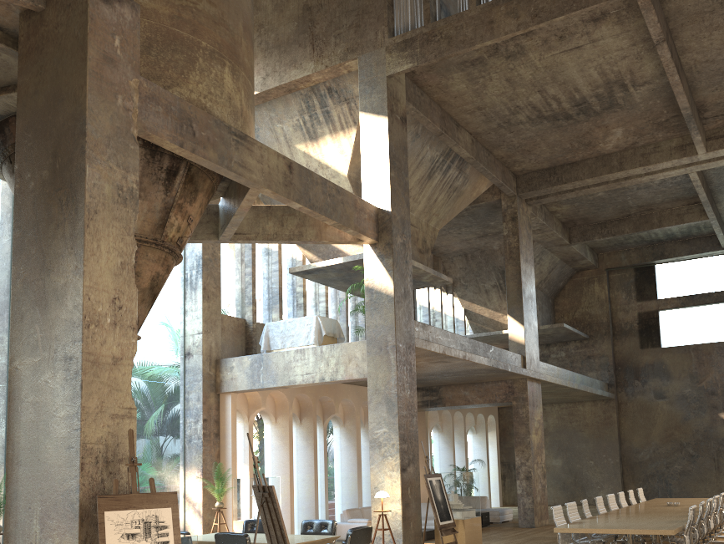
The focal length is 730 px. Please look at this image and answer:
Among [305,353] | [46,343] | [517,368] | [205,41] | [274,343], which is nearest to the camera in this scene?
[46,343]

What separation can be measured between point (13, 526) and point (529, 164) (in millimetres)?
15848

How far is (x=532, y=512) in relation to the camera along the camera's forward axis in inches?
709

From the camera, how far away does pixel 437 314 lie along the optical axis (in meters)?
25.2

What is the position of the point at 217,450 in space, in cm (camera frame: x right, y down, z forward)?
(-302, 371, 1502)

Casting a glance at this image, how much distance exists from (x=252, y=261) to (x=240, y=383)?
3192 millimetres

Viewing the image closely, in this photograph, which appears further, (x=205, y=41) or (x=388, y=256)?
(x=388, y=256)

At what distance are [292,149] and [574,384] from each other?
37.5ft

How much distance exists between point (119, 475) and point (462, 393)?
1410 cm

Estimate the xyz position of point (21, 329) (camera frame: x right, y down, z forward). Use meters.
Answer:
(-3.28, 0.56, 7.12)

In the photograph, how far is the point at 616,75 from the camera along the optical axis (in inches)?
606

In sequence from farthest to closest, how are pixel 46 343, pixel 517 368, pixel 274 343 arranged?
1. pixel 517 368
2. pixel 274 343
3. pixel 46 343

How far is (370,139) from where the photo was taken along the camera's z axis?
13984 millimetres

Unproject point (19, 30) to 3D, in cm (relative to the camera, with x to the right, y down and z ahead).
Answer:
(-351, -244, 803)

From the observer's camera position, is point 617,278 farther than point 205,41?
Yes

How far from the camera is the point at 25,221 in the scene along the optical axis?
24.3 ft

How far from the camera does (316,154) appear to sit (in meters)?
16.1

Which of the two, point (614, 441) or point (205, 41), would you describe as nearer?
point (205, 41)

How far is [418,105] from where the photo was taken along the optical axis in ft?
51.0

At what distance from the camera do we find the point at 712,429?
24698mm

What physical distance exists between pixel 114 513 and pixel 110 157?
3.37 m

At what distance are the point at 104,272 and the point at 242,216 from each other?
16.6 feet

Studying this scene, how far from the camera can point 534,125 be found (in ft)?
57.3
